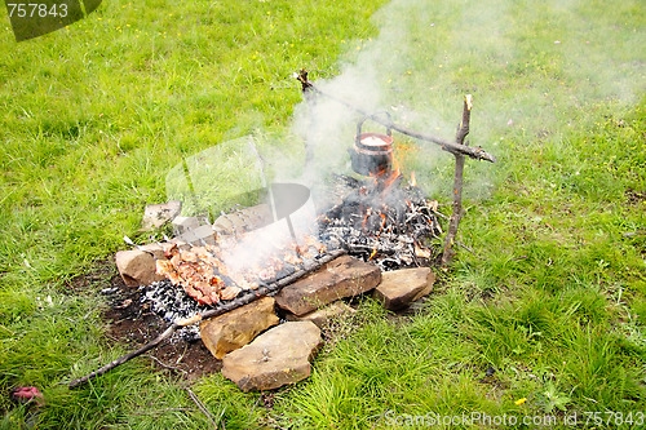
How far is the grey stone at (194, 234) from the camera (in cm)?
379.1
